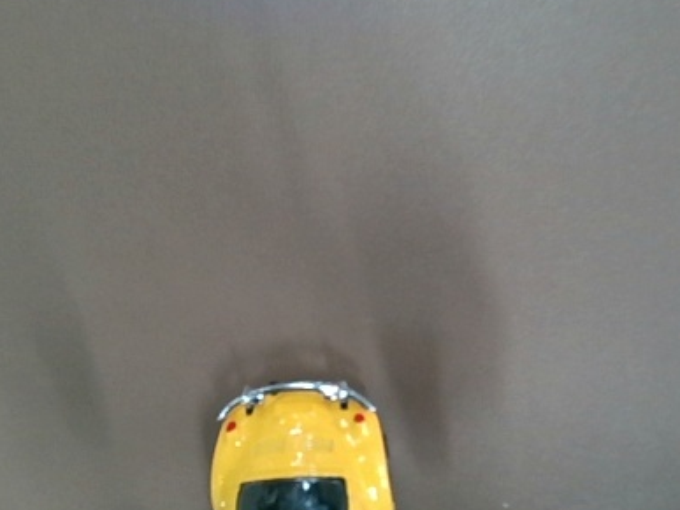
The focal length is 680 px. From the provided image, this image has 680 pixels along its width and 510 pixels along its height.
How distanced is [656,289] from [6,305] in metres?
0.173

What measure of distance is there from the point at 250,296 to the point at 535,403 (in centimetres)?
8.1

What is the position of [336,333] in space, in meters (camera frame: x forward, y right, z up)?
(0.180, -0.001, -0.021)

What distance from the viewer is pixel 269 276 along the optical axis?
180mm

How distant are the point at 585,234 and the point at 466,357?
0.044 meters

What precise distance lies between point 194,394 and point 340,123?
0.082 m

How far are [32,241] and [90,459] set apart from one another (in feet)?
0.205

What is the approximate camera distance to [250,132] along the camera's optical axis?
0.581 feet

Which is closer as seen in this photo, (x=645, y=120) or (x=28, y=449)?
(x=645, y=120)

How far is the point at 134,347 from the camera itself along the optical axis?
18.4cm

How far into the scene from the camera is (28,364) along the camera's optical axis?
0.187 m

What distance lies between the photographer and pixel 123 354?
7.28 inches

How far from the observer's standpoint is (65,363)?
186 mm

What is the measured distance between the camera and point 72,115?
0.180 metres

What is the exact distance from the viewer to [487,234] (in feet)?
0.573

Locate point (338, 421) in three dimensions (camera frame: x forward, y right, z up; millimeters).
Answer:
(162, 0, -40)

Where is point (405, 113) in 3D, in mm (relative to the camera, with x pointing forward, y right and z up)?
(174, 16, 35)

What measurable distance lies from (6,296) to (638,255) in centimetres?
16.8

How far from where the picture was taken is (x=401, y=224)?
0.176 m

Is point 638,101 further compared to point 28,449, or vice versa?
point 28,449
